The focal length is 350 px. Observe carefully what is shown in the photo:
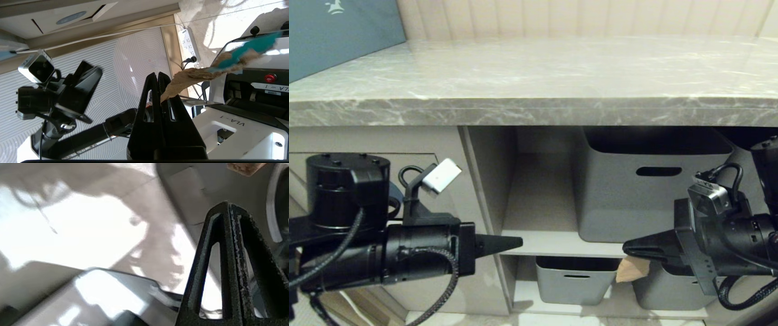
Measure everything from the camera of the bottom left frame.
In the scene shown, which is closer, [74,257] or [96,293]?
[96,293]

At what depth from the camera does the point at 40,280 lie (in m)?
0.80

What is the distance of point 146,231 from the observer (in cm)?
98.8

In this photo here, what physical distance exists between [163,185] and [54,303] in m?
0.60

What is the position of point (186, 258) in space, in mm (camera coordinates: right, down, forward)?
(130, 41, 1069)

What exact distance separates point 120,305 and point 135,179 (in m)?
0.48

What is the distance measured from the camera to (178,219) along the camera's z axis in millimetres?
1065

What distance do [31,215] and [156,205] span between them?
14.08 inches

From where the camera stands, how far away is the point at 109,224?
92.1cm

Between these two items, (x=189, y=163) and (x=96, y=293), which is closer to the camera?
(x=96, y=293)

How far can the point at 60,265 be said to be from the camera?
82.9cm

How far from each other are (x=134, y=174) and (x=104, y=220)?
17.5 centimetres

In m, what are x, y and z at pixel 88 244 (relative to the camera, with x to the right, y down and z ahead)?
(-0.132, -0.002, 0.878)

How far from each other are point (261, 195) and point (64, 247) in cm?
48.1

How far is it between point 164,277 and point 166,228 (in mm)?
145

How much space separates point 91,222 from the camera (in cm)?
89.2

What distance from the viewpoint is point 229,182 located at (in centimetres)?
87.0

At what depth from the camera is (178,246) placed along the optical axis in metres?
1.05

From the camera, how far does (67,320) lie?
554 millimetres

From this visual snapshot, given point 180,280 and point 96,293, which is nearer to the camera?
point 96,293

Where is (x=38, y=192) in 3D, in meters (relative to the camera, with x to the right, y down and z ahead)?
(-0.236, -0.119, 0.832)
